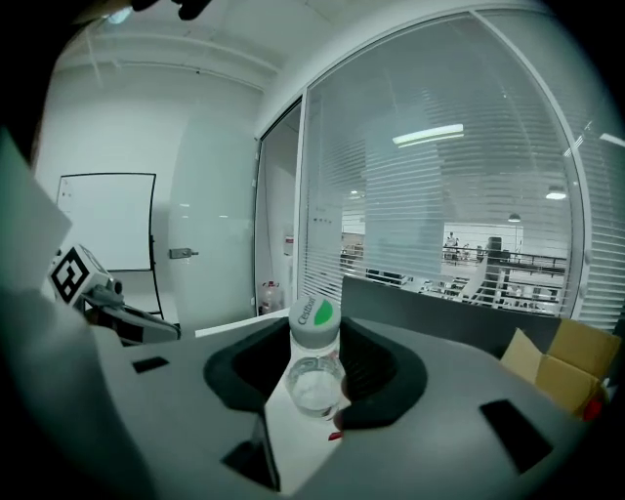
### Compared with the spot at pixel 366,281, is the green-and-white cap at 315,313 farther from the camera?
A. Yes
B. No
B. No

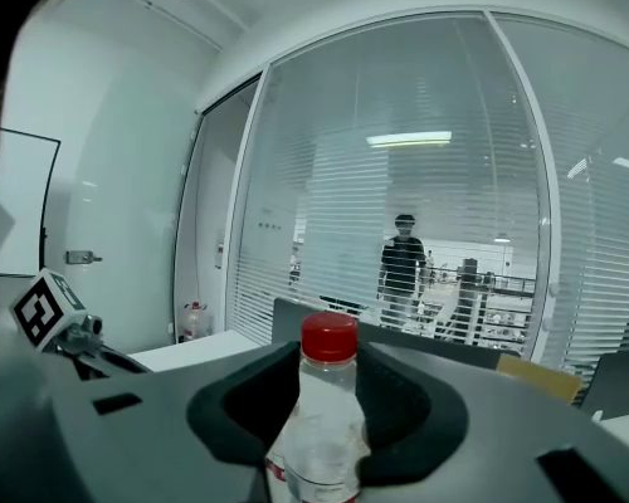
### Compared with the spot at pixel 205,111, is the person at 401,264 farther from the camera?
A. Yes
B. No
B. No

